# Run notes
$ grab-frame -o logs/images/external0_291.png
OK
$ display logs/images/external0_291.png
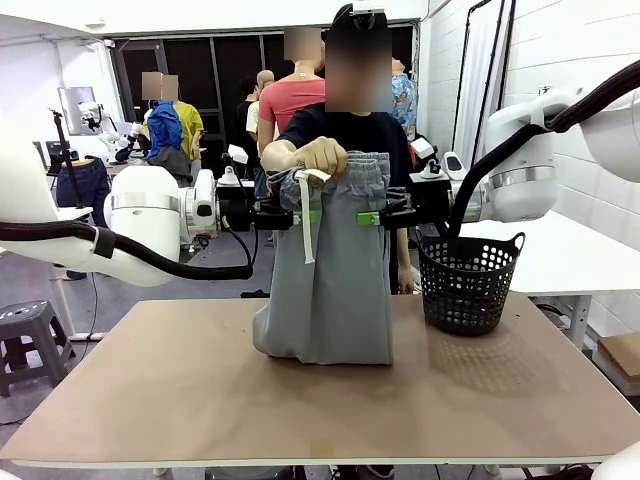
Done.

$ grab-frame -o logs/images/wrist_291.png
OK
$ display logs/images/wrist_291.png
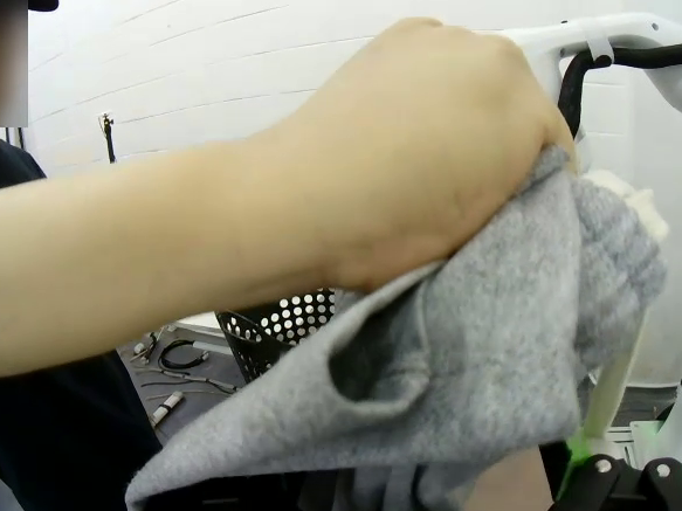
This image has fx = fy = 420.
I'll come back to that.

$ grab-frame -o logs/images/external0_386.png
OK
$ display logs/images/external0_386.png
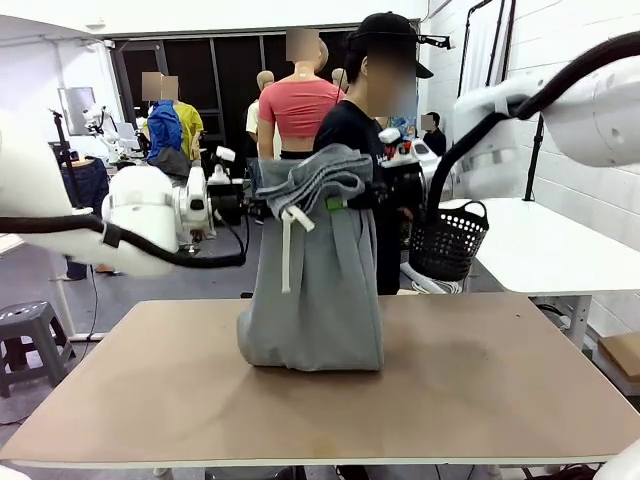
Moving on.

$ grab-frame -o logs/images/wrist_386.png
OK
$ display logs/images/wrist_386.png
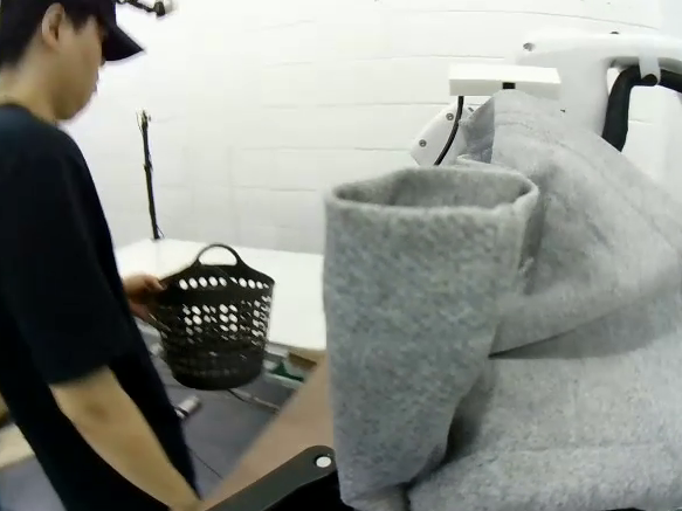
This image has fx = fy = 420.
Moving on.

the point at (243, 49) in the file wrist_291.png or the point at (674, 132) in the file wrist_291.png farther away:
point at (243, 49) in the file wrist_291.png
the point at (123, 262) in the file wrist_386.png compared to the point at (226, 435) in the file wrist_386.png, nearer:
point at (123, 262) in the file wrist_386.png
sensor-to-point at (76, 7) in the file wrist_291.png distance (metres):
1.85
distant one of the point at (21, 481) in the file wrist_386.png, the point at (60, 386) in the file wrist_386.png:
point at (21, 481) in the file wrist_386.png
